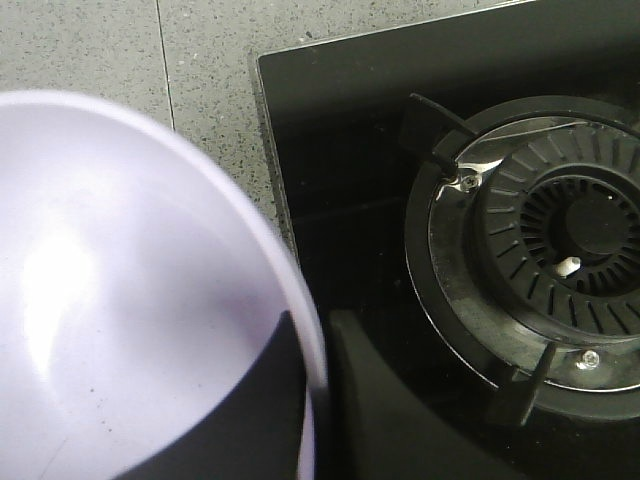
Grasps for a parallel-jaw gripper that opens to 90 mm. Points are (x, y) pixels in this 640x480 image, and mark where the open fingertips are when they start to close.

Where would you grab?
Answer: [[485, 369], [544, 403]]

